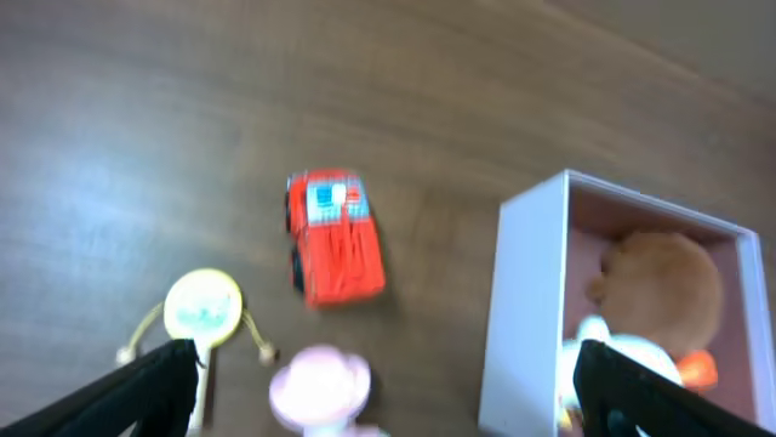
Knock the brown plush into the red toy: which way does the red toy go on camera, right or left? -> left
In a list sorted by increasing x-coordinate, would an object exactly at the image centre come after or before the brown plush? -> before
